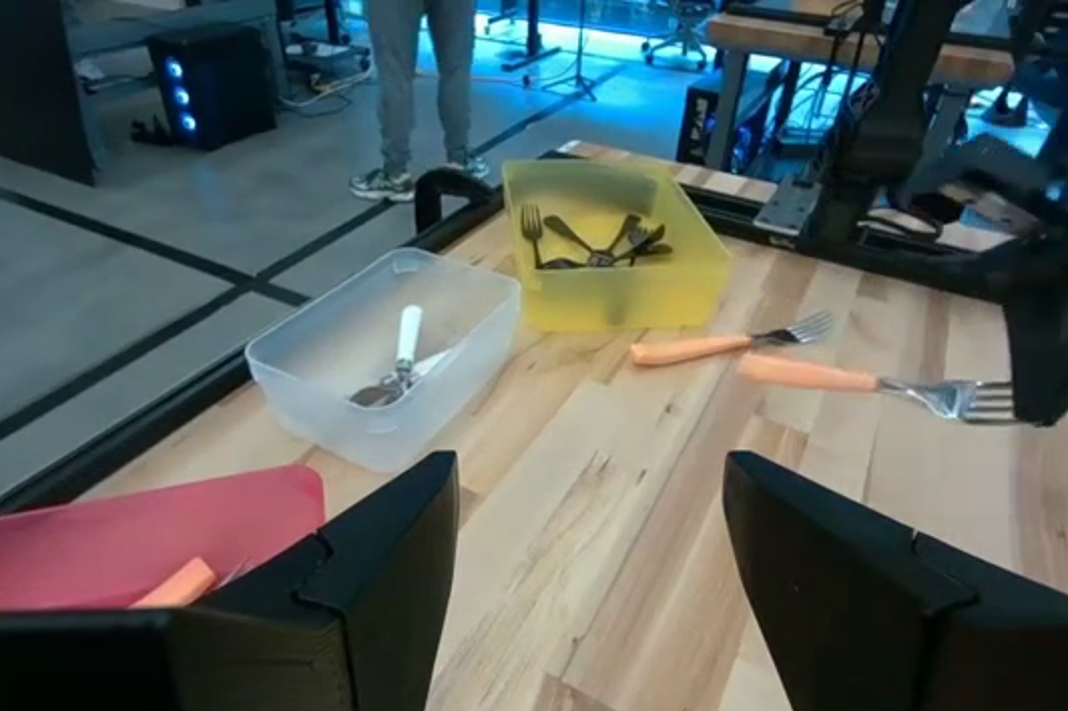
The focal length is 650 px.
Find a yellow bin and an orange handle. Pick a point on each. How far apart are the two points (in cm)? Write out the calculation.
Yellow bin: at (661, 292), depth ~ 56.5 cm
Orange handle: at (791, 372), depth ~ 54.2 cm
Offset in the image plane ~ 12.6 cm
Depth offset = 56.5 - 54.2 = 2.3 cm
Distance = sqrt(offset in the image plane**2 + depth offset**2) = sqrt(12.6**2 + 2.3**2) = 12.8 cm
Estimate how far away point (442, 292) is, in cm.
56.1
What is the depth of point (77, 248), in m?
2.328
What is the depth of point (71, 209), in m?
2.570
